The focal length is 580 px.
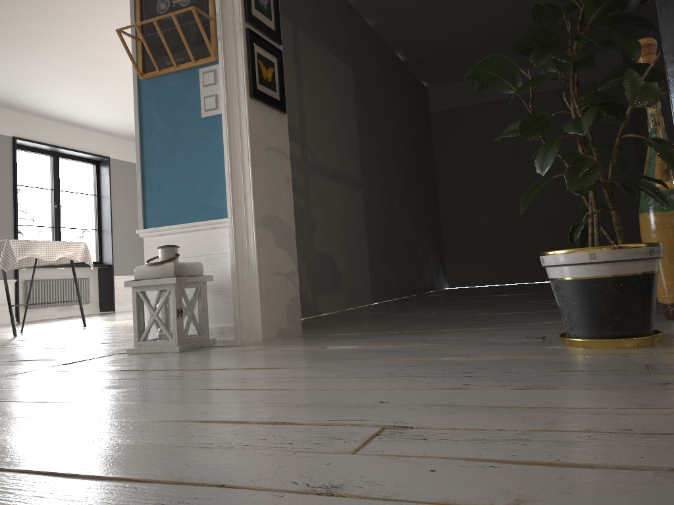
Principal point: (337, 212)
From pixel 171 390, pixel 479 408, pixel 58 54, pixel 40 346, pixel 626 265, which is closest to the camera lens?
pixel 479 408

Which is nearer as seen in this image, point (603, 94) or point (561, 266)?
point (561, 266)

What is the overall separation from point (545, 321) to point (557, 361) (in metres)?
1.11

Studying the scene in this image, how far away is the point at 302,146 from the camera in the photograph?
14.5ft

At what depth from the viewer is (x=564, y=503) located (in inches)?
25.2

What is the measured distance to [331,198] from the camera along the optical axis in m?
4.81

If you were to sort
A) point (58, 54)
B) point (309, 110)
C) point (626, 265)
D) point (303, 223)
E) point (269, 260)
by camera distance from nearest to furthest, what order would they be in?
point (626, 265)
point (269, 260)
point (303, 223)
point (309, 110)
point (58, 54)

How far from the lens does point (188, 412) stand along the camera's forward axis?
1.25 m

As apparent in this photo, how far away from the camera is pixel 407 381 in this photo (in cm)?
141

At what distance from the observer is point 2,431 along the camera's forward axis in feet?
4.00

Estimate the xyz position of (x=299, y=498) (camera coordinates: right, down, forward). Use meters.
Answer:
(-0.05, 0.35, 0.71)

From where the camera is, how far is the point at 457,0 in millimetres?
5975

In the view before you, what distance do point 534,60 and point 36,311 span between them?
28.7 feet

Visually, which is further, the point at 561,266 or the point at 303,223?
the point at 303,223

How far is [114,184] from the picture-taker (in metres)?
10.0

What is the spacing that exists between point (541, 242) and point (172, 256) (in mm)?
6357

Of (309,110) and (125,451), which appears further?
(309,110)

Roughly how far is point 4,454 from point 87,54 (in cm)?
640

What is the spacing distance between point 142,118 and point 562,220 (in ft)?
20.7

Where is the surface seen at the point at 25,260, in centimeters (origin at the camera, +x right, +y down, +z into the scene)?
(-305, 47, 572)

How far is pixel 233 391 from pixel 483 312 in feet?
7.25

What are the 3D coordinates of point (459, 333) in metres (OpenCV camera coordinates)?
(0.50, 0.49, 2.37)

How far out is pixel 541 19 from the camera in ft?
7.03
